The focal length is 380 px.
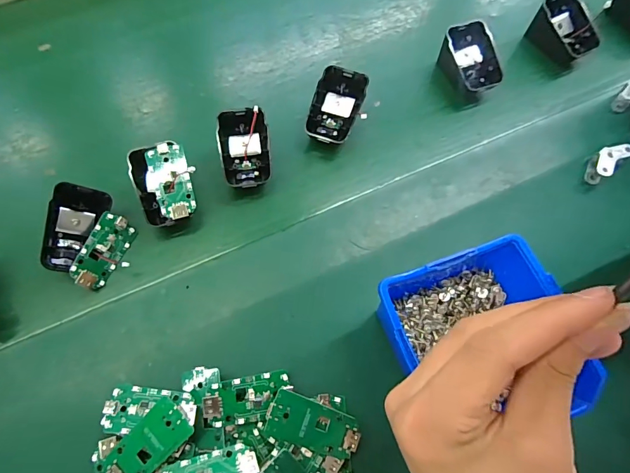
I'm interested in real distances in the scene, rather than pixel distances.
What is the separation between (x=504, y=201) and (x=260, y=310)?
24.5 centimetres

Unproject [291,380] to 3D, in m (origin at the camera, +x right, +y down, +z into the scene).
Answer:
(-0.019, 0.108, 0.277)

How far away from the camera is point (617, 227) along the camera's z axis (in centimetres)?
37.0

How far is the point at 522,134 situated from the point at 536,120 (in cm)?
2.6

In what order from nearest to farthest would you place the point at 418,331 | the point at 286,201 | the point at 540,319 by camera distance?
the point at 540,319, the point at 418,331, the point at 286,201

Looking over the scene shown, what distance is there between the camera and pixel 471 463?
14.8cm

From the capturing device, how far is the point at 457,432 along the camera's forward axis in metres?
0.147

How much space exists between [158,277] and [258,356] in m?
0.105

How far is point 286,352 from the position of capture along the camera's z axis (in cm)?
28.9

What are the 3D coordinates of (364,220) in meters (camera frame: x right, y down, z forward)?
(0.042, -0.013, 0.346)

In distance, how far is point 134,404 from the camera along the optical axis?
25.0 cm

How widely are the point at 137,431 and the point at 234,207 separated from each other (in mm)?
193

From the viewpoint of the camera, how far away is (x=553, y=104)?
427mm

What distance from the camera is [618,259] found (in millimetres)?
358

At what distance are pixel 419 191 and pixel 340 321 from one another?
14.4cm

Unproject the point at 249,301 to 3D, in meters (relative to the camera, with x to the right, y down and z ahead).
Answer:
(-0.054, 0.053, 0.301)

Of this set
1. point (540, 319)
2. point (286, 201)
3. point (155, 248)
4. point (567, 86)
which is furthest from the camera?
point (567, 86)

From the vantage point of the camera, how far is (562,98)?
432mm

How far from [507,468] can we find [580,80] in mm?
438

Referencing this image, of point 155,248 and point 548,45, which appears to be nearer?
point 155,248

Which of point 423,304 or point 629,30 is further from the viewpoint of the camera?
point 629,30

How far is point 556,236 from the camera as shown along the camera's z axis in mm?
364
